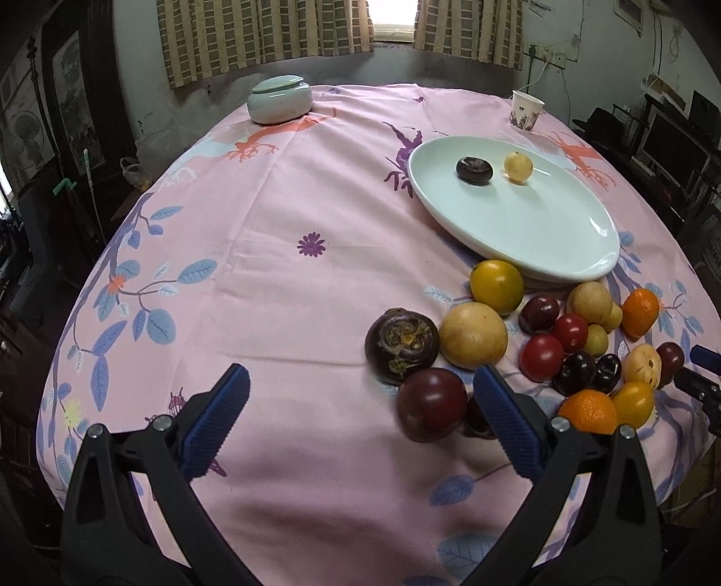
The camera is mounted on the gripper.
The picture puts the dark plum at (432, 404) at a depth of 0.123 meters.
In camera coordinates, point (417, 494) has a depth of 0.114 meters.
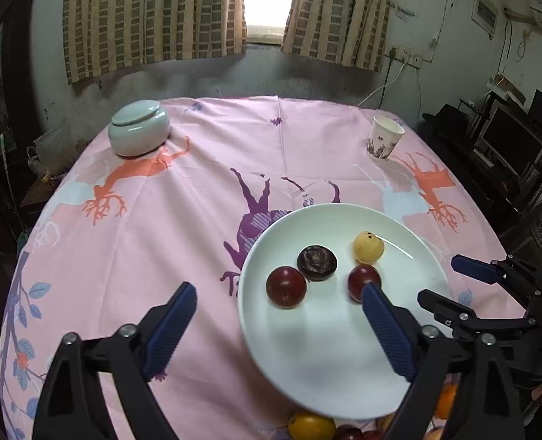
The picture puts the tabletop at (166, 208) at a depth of 0.307 meters.
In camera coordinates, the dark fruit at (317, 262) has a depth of 0.240 meters.
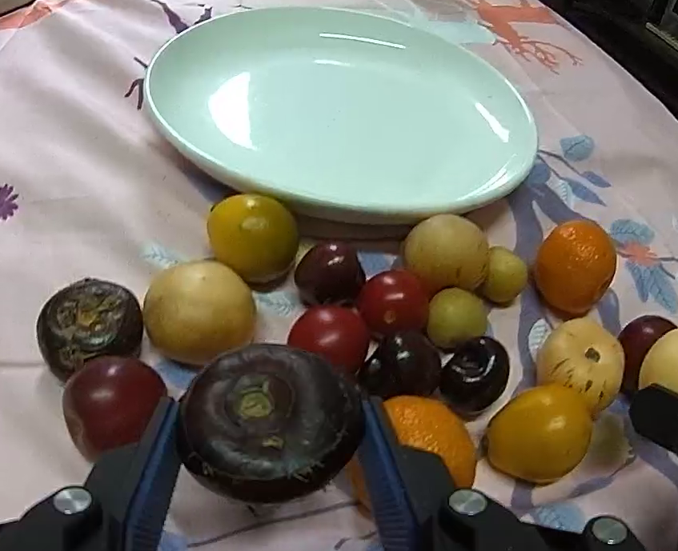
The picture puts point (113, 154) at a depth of 0.266 meters.
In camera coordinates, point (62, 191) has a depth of 0.244 meters.
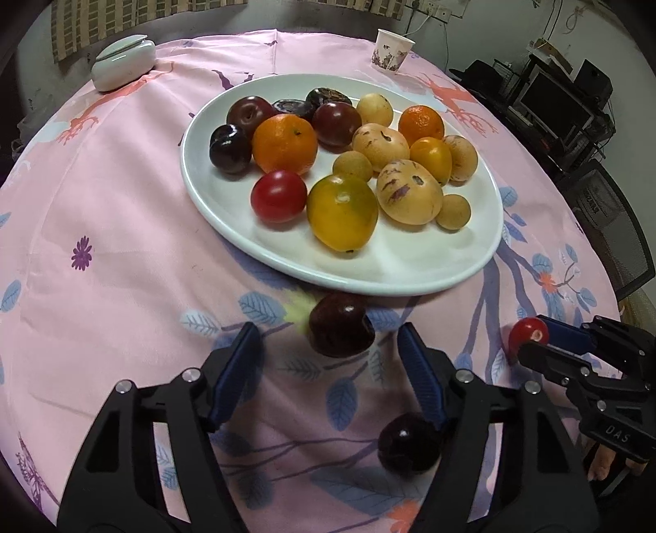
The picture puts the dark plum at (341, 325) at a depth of 0.106 meters.
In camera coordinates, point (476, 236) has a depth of 0.160 meters.
